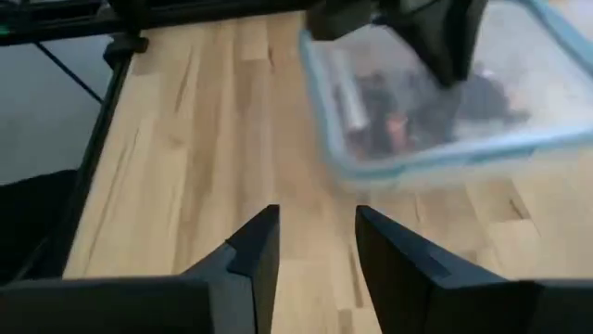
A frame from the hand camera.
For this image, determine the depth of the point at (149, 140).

Approximately 32.7 cm.

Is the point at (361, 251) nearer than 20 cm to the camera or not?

Yes.

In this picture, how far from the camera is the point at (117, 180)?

Approximately 30.4 cm.

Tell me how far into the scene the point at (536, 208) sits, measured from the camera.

Approximately 25.6 cm.

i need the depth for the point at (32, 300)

Approximately 3.4 cm.

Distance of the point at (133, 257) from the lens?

Approximately 26.0 cm.

